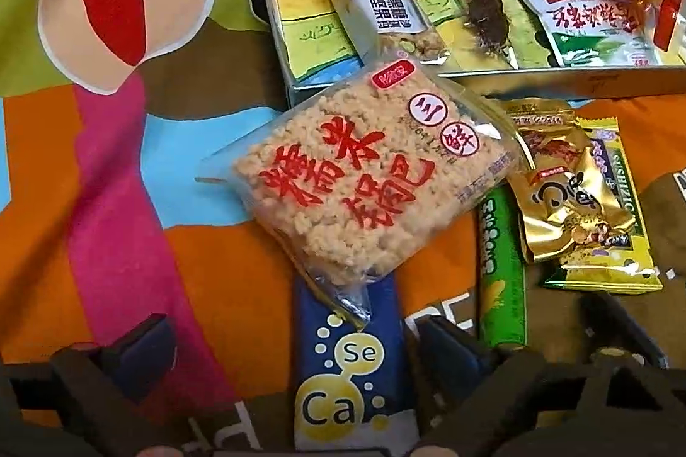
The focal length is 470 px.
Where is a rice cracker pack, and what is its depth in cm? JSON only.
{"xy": [368, 176], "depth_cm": 16.6}
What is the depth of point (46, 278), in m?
0.15
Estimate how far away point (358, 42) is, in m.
0.25
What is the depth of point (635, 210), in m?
0.18
